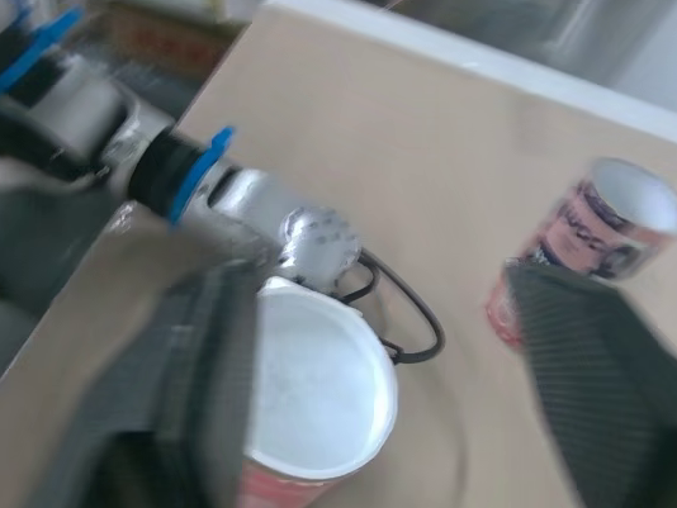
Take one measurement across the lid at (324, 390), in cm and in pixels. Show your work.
True size ≈ 6.6 cm
Opposite edges: (319, 479), (331, 299)
Size in the image = √((331 - 319)² + (479 - 299)²) = 180 px
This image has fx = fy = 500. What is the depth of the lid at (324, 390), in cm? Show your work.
Depth = focal length · true size / size in the image = 500 · 6.6 / 180 = 18.3 cm
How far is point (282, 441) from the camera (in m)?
0.164
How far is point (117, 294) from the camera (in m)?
0.320
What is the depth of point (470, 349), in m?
0.366
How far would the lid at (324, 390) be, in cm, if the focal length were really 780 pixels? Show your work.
Depth = focal length · true size / size in the image = 780 · 6.6 / 180 = 28.6 cm
